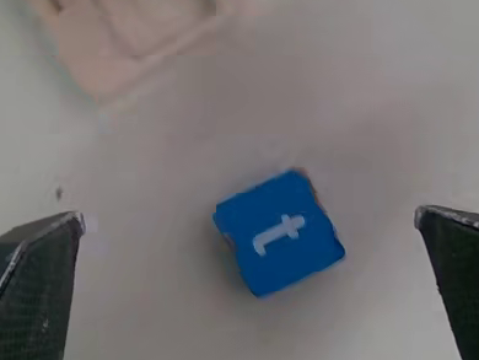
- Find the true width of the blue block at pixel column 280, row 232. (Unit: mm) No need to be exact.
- Around 28 millimeters across.
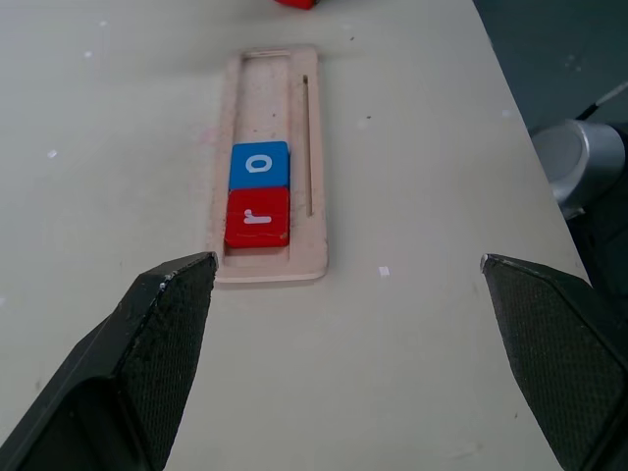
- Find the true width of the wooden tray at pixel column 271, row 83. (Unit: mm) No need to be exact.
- Around 57 millimeters across.
